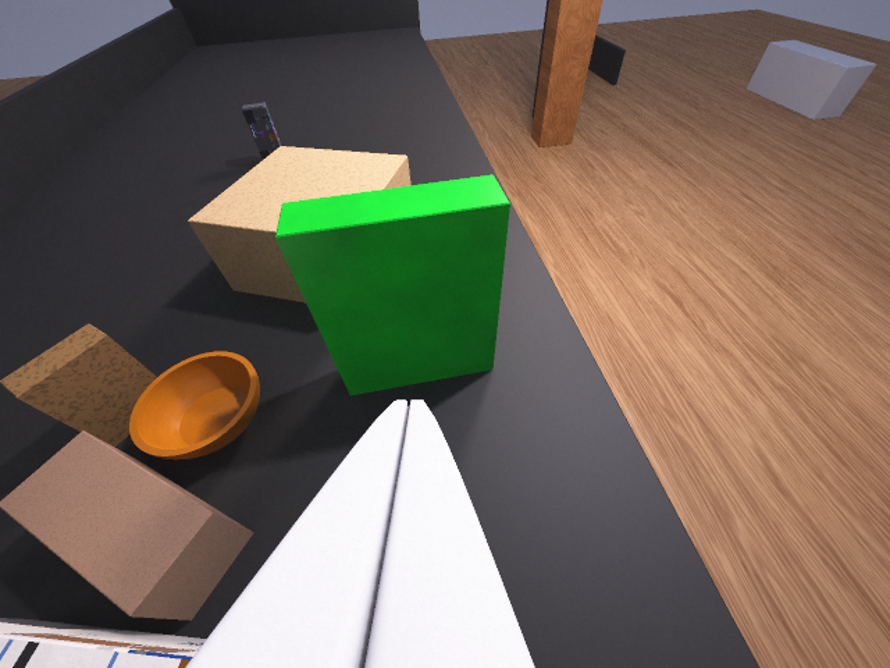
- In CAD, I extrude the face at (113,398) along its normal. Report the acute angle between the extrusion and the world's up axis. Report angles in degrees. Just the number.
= 90
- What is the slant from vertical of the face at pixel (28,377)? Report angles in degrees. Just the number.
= 89
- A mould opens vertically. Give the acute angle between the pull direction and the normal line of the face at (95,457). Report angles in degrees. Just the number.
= 0
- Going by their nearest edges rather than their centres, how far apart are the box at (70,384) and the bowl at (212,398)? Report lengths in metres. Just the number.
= 0.012
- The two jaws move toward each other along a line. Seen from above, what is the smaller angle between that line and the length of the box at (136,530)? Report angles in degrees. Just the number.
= 26
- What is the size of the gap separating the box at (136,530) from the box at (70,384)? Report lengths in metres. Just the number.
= 0.028
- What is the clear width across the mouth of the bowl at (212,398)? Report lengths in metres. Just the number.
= 0.085
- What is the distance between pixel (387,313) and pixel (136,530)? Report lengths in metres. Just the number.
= 0.197
